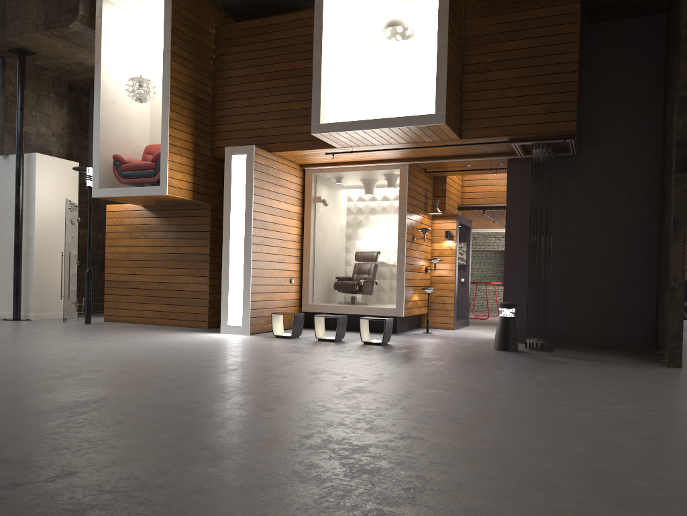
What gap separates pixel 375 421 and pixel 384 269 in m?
8.46

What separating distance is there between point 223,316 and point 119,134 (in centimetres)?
378

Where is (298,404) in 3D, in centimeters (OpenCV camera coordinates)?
(-34, 88, 451)

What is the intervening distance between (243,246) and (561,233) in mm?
5129

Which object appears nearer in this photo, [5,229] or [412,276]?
[412,276]

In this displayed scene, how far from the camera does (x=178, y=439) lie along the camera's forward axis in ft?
11.4

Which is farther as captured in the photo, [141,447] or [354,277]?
[354,277]

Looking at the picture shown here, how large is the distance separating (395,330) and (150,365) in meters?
5.37

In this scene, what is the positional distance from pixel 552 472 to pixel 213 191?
871 cm

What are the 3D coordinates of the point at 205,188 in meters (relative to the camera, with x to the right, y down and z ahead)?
(-2.41, -1.74, 10.40)

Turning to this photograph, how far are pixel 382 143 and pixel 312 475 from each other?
23.2ft

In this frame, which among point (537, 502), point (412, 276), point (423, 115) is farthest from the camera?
point (412, 276)

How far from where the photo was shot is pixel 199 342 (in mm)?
8471

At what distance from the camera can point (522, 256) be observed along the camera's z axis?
9.78 metres

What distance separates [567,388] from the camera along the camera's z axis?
5.55 m

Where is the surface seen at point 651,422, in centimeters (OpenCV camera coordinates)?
(220, 96, 423)

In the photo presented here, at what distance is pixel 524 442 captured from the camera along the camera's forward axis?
3.60 metres

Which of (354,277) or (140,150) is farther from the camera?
(354,277)

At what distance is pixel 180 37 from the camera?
31.8 ft

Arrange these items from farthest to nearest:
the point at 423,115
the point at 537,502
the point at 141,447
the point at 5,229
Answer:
the point at 5,229 → the point at 423,115 → the point at 141,447 → the point at 537,502

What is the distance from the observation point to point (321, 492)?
8.75 feet

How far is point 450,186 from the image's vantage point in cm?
1220

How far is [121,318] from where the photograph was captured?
11391mm
